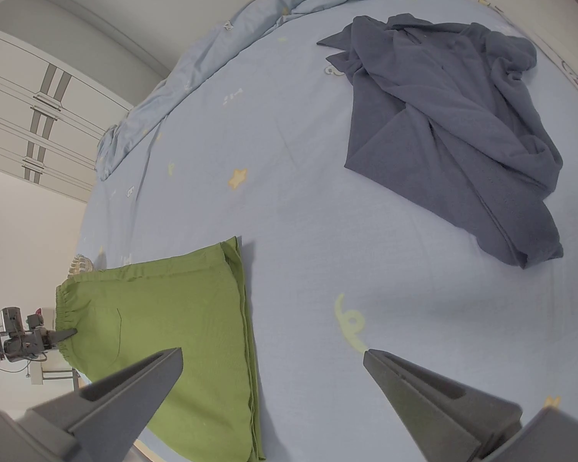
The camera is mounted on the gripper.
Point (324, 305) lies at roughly 16.8 cm from the camera.
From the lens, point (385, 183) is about 17.8 cm away.
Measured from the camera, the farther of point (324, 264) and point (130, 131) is point (130, 131).
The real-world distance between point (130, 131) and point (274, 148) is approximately 80.7 cm.
